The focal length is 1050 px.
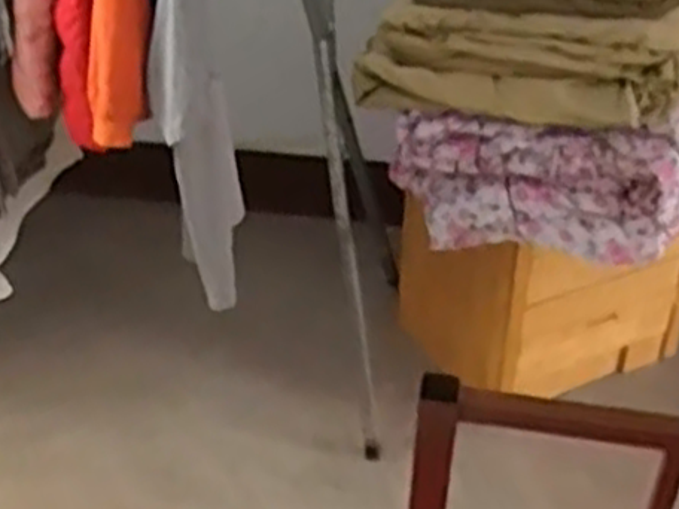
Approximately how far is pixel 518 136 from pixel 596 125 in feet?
0.396

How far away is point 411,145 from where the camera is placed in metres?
1.749

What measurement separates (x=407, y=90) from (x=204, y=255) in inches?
17.16

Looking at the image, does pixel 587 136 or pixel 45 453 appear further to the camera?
pixel 45 453

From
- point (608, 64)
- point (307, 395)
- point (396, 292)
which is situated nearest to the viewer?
point (608, 64)

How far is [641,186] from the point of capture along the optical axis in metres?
1.731

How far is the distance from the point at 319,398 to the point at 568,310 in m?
0.549

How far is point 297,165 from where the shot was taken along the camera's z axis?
8.281 ft

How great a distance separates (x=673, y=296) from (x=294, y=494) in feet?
2.909

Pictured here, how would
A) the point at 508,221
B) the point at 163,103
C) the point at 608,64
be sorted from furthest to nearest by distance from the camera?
the point at 508,221 → the point at 608,64 → the point at 163,103

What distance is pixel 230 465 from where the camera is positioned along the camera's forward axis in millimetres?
2006

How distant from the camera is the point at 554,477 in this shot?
6.008ft

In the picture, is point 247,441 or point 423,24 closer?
point 423,24

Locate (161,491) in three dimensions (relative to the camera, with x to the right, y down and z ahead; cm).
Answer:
(-32.6, 43.5, 191.5)

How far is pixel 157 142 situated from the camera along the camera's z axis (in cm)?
252.1

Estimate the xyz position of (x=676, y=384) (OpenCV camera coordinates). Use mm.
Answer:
(796, 308, 2557)

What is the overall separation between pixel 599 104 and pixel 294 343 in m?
0.909

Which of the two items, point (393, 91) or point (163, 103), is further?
point (393, 91)

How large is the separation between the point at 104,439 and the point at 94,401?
109 millimetres

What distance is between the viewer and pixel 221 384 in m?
2.207

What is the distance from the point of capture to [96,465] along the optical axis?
1949mm

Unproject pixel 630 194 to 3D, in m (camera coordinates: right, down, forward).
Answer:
(0.470, -0.098, 1.738)

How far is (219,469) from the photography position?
198.7 centimetres
